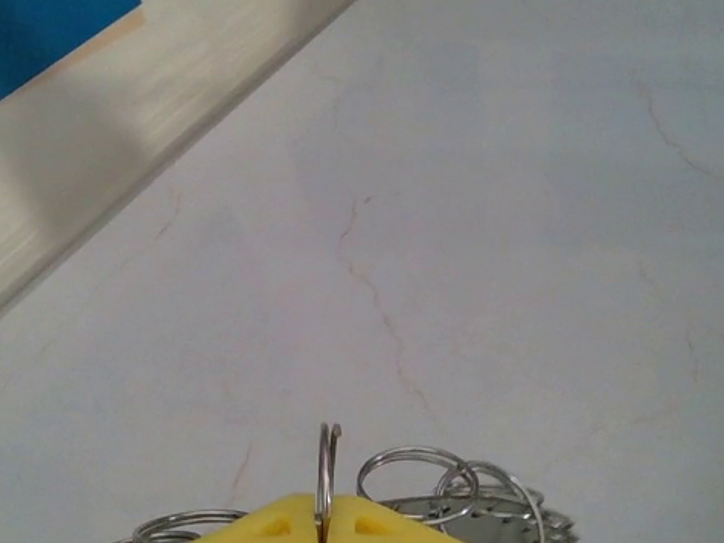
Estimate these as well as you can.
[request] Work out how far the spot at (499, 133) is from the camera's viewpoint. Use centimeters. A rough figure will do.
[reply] 53 centimeters
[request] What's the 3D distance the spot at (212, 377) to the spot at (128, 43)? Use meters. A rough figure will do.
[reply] 0.36 meters
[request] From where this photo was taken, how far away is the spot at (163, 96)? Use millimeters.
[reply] 614 millimeters
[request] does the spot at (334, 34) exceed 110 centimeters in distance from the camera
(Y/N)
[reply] N
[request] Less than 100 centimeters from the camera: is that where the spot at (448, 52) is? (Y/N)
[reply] Y
